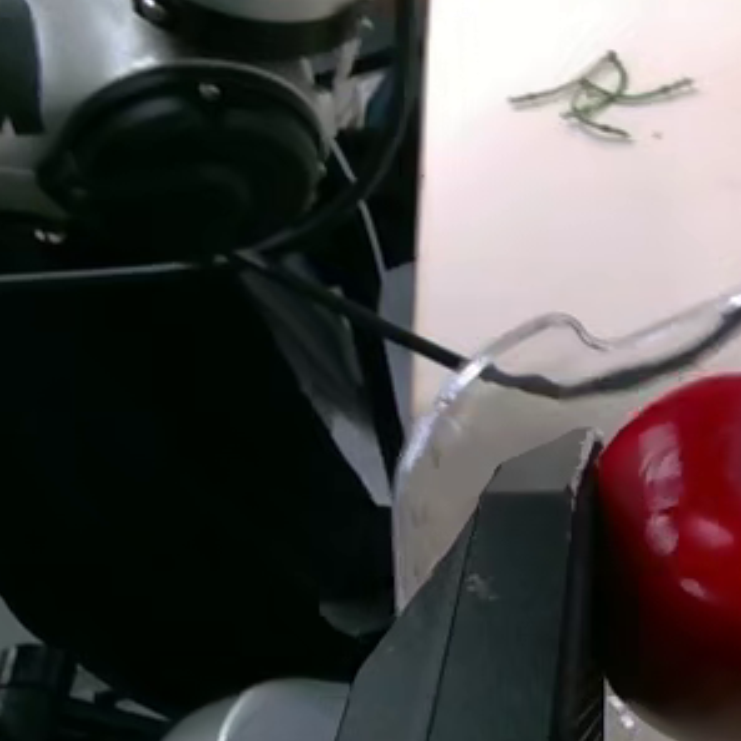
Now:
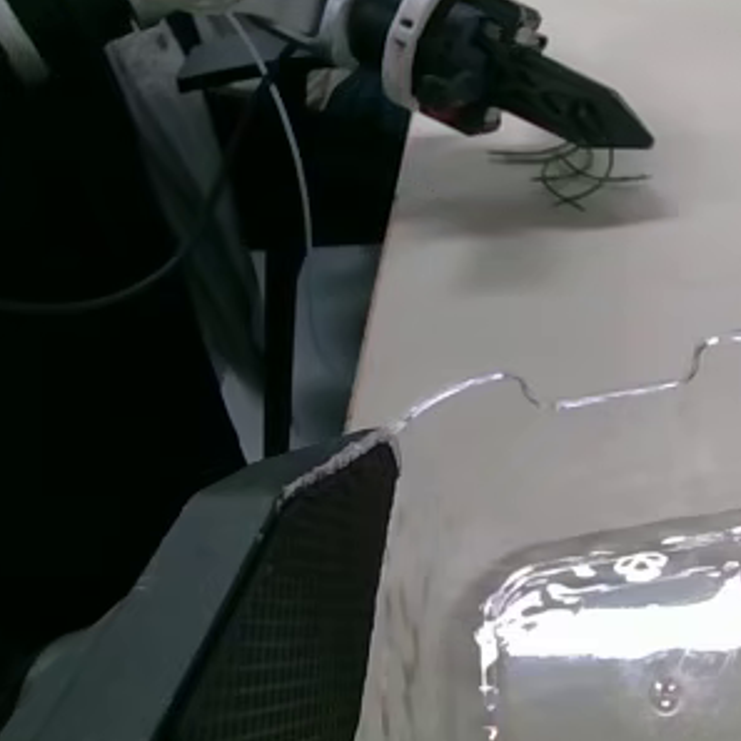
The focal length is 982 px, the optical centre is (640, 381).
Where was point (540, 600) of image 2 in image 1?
hidden
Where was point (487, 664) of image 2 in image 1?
hidden
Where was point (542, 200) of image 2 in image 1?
[577, 134]
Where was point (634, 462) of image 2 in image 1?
hidden
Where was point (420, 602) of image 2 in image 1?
hidden
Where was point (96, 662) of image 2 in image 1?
on the gripper
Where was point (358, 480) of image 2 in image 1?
on the gripper
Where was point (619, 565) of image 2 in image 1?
out of view
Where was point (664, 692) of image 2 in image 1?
out of view
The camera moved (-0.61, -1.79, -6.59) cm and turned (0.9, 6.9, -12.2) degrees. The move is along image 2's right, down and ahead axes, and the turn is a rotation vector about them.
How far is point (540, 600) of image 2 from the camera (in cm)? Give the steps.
Match in image 1: hidden, so can't triangulate
Depth by eye ≈ 32.7 cm
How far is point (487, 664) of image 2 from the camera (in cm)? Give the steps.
Match in image 1: hidden, so can't triangulate
Depth by eye ≈ 31.3 cm
